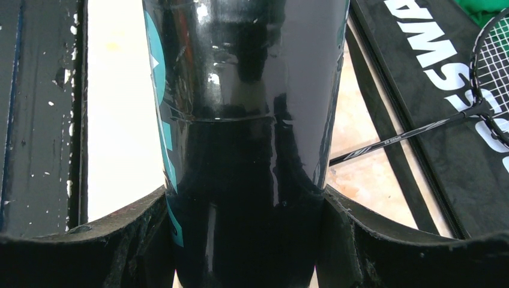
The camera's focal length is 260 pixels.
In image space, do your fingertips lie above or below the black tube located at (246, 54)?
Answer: below
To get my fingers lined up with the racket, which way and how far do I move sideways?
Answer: right by 0.288 metres
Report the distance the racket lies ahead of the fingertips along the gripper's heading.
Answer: about 0.192 metres
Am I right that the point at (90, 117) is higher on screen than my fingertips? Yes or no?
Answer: yes
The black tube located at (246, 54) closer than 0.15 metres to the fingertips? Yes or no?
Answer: yes
